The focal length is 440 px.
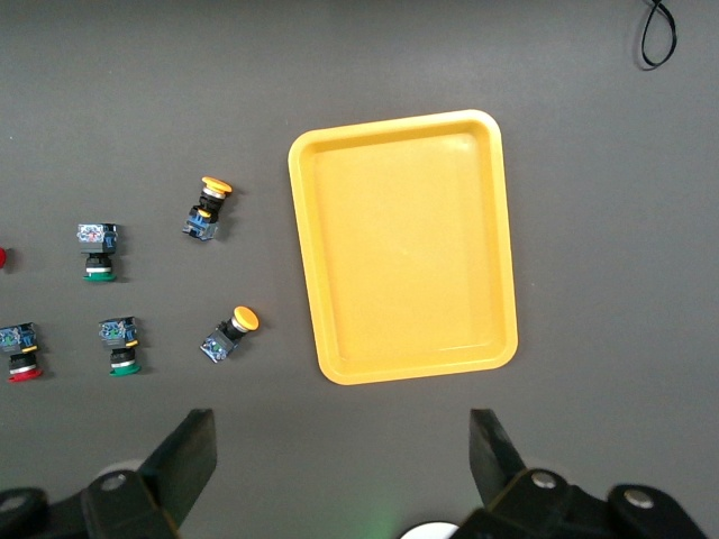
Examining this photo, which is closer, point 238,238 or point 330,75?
point 330,75

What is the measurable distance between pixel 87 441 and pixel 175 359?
195 millimetres

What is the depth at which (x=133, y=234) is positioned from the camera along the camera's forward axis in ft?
1.959

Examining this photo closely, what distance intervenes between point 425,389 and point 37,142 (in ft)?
2.067

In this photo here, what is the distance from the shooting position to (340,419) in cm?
62.5

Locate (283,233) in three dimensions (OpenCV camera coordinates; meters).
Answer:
(-0.107, -0.052, 0.589)

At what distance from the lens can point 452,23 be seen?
542 mm

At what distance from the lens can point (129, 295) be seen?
0.610 m

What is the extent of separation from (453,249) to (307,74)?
297mm

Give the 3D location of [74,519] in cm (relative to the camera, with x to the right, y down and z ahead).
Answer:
(-6.7, 5.8, 10.1)

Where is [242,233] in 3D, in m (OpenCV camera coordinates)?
(-0.164, -0.052, 0.591)

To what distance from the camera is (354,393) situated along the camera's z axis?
619mm

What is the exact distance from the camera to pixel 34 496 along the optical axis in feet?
0.335

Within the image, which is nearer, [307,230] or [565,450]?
[307,230]

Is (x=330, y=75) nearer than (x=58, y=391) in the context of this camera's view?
Yes

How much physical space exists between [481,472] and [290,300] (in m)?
0.489

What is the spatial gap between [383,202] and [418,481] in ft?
1.335

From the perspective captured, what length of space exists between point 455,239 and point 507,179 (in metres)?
0.103

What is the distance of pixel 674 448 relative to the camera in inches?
24.15

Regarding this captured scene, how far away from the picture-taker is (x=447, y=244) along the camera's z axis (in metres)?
0.580

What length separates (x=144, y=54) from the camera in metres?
0.561
